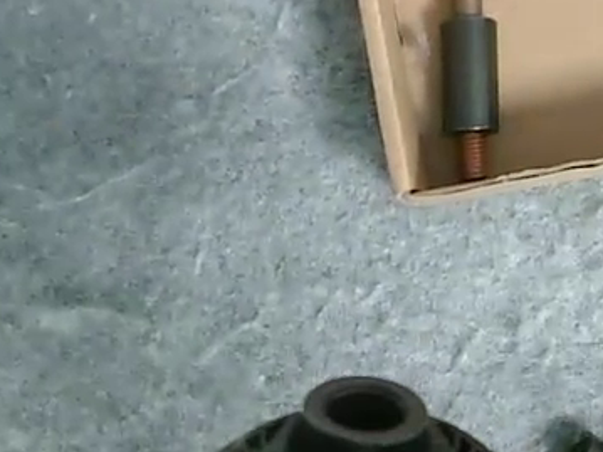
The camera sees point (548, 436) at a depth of 24.1 cm.
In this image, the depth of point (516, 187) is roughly 20.2 cm.
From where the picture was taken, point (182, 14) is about 27.2 cm away.
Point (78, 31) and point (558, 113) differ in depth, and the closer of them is point (558, 113).
